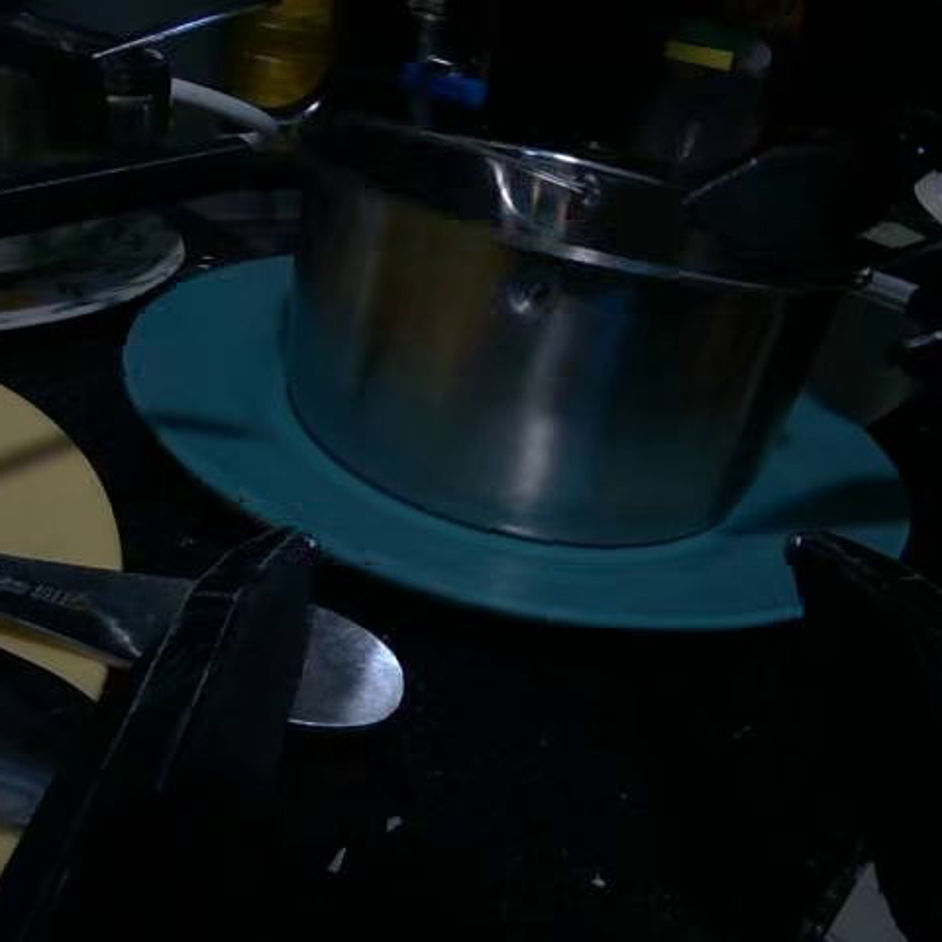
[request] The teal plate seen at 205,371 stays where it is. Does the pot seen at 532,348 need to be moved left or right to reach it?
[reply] Left.
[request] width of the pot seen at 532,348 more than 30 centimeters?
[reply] No.
